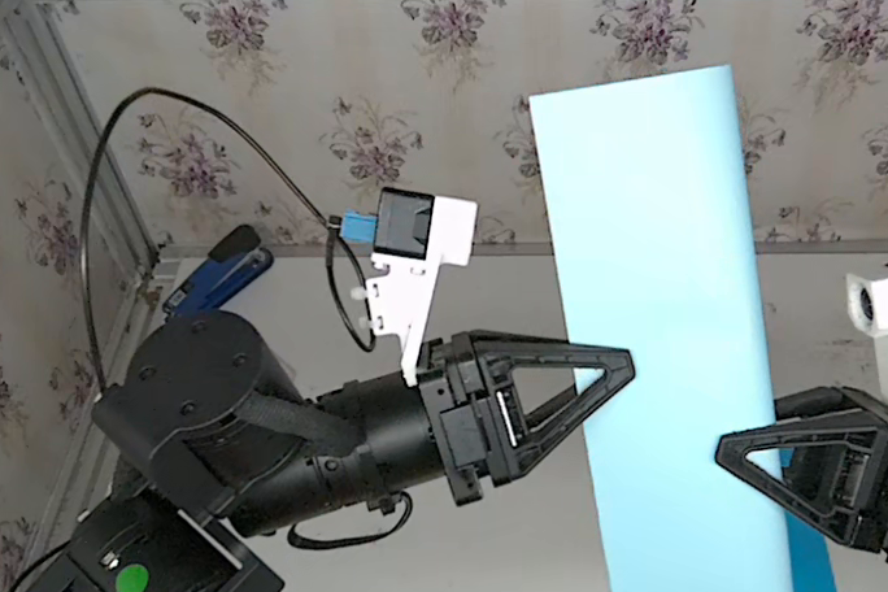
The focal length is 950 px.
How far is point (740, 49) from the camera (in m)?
1.076
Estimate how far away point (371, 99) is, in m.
1.108
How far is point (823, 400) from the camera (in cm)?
50.5
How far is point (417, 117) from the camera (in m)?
1.122
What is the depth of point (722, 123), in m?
0.443
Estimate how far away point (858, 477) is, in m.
0.473
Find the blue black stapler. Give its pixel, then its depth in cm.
(230, 268), 116.3 cm
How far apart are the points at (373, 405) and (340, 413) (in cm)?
1.6
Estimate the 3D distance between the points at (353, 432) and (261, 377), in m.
0.071
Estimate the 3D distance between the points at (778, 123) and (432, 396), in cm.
84.1
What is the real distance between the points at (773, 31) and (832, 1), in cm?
7.0
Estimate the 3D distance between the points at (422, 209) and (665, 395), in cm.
16.3
